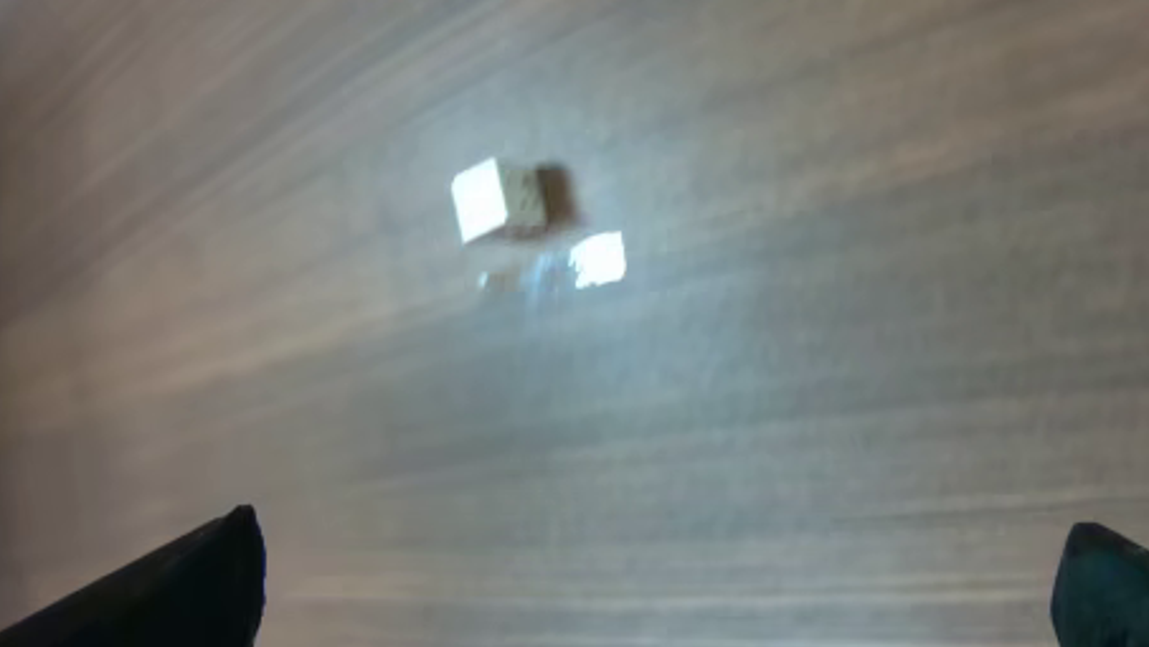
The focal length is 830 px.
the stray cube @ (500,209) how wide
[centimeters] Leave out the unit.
4.2
